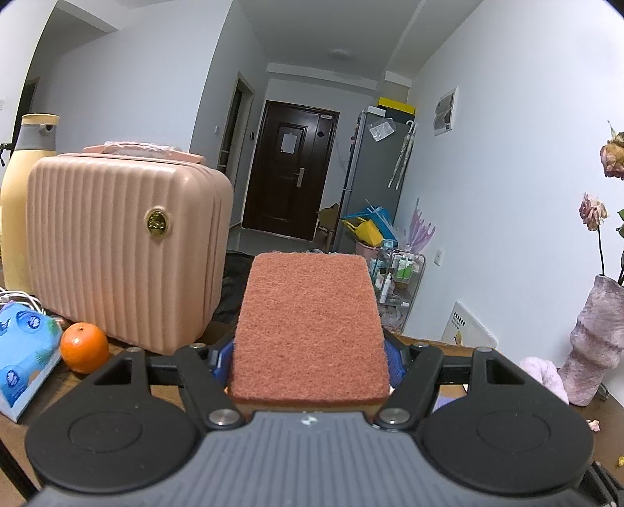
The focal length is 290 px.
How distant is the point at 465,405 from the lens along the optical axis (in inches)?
2.27

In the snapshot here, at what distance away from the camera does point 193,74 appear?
2070 millimetres

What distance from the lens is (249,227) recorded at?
4.70m

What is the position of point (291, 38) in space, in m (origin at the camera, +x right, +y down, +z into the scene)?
(-0.236, -2.716, 2.808)

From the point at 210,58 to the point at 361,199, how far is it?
2.00m

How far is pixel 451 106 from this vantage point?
1700 mm

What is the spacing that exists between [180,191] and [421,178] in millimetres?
2305

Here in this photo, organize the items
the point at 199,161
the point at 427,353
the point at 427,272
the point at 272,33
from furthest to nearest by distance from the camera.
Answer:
the point at 272,33, the point at 427,272, the point at 199,161, the point at 427,353

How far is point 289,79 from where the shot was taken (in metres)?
3.98

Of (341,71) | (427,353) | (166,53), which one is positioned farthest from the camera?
(341,71)

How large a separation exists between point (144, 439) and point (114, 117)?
10.438ft

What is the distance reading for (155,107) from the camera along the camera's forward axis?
2140mm

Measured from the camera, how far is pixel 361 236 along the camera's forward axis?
2504mm

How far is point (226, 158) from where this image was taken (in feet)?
11.62

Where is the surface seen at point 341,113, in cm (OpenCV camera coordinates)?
(48.4, -229.5, 413.4)

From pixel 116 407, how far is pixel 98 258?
1.000ft

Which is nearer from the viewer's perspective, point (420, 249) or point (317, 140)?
point (420, 249)

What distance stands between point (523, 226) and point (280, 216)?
156.71 inches

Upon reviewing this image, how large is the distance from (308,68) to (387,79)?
4.529 feet

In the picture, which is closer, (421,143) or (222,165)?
(421,143)

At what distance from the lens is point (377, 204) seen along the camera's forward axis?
2826 millimetres

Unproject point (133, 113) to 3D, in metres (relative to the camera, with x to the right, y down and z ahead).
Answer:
(-1.678, -1.399, 2.143)

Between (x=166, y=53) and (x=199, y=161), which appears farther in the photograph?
(x=166, y=53)
